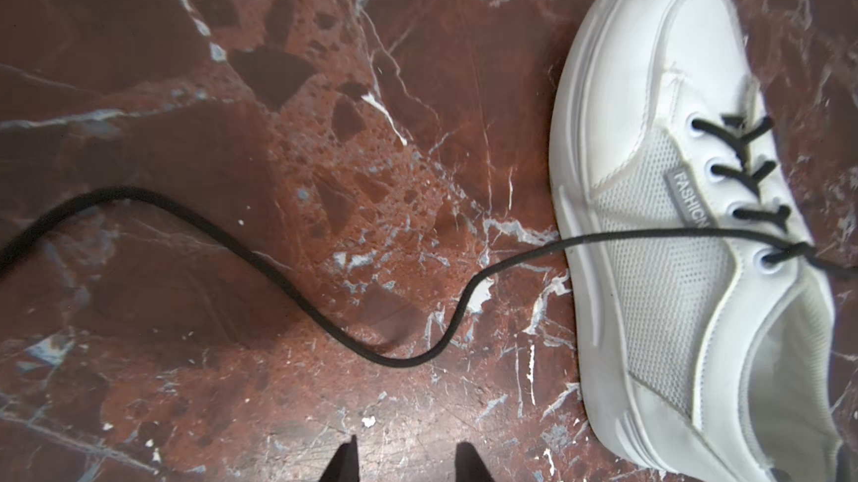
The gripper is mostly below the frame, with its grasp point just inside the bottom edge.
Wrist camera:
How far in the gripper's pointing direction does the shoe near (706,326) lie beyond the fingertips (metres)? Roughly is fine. Still 0.05 metres.
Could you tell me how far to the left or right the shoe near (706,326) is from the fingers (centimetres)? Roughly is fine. 12 centimetres to the right, more or less.
